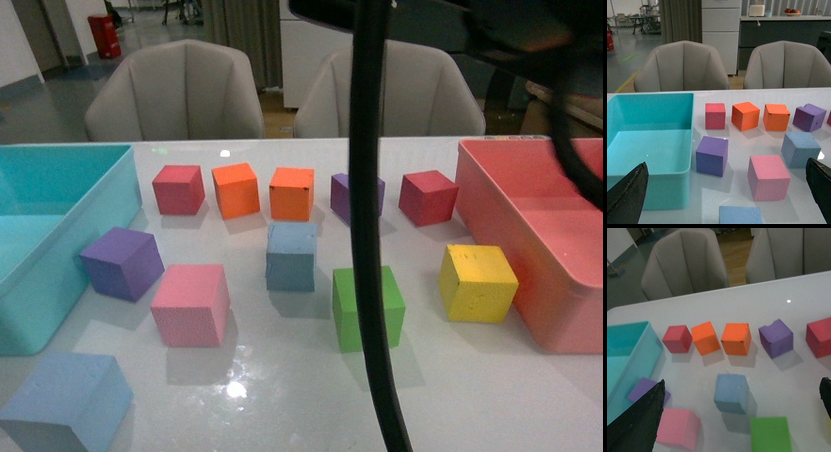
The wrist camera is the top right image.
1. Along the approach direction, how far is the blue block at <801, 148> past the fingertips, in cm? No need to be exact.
25
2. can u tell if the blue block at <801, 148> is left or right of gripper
right
